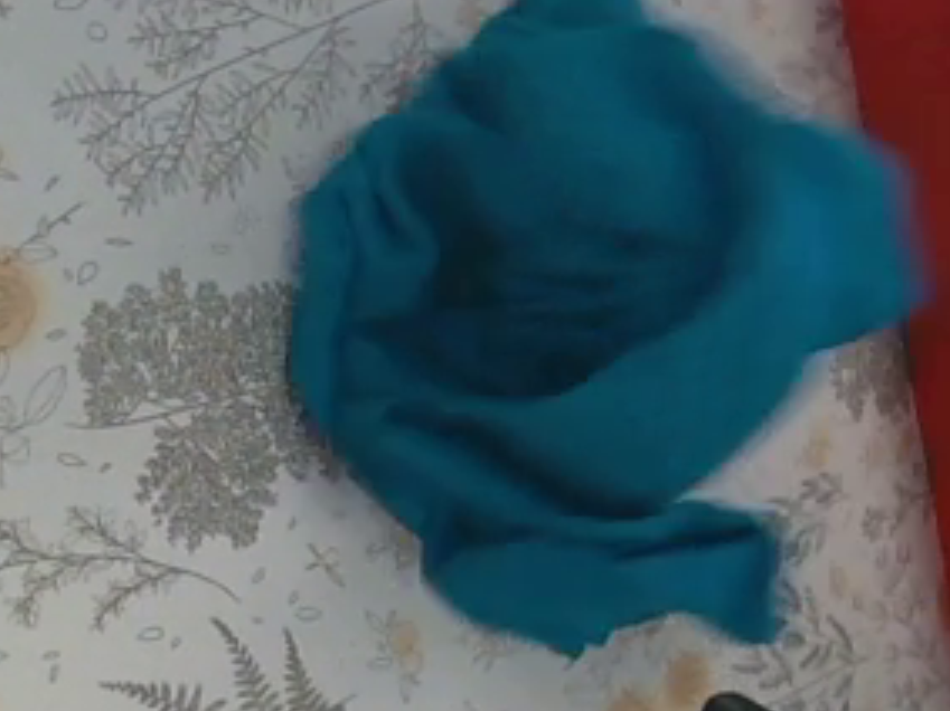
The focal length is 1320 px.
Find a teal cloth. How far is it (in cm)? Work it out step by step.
Position in the image: (589, 256)
Opposite edges: (430, 574), (755, 94)
Apparent span = sqrt((755 - 430)^2 + (574 - 94)^2) = 580 px
Real span: about 18.6 cm
Distance from the camera = focal length * real span / apparent span = 1320 * 18.6 / 580 = 42.3 cm
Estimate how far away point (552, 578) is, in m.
0.436
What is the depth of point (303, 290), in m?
0.438
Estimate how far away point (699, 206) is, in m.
0.375
